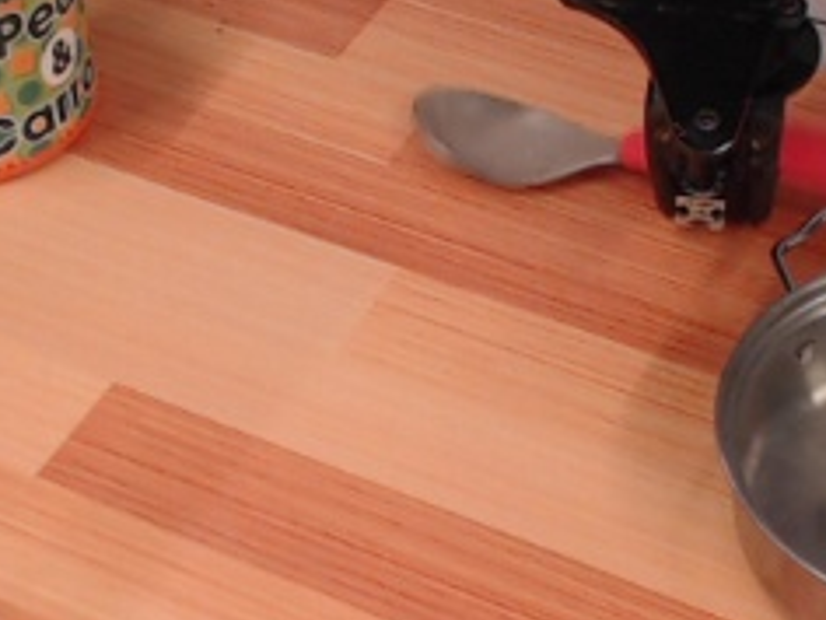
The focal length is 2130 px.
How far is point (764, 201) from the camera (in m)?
0.472
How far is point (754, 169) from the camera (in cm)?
45.8
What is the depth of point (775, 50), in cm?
50.2
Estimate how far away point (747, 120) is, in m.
0.446
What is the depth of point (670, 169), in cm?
46.3
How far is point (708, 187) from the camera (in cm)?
44.0
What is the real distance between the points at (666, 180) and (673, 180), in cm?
0.8
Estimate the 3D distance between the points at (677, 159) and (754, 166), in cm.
1.7
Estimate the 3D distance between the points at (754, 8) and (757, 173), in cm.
3.7
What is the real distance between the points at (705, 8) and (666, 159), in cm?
3.4
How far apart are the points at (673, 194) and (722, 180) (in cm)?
4.3
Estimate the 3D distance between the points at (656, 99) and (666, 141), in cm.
1.0
